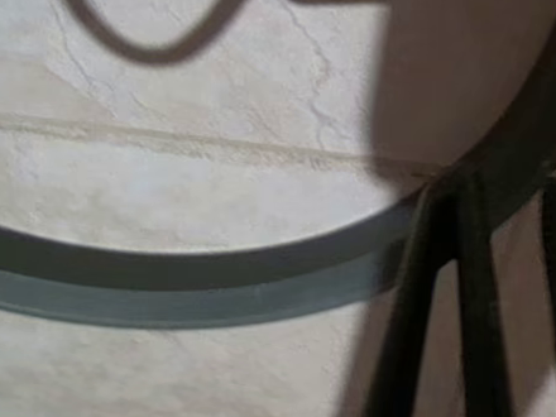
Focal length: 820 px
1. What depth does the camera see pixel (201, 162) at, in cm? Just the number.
23.6
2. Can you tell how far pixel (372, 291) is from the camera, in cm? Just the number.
24.9
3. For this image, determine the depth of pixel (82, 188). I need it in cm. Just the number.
25.1
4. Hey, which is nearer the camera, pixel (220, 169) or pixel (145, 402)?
pixel (220, 169)
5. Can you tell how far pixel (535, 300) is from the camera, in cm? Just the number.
25.4
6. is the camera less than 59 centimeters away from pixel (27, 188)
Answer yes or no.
yes
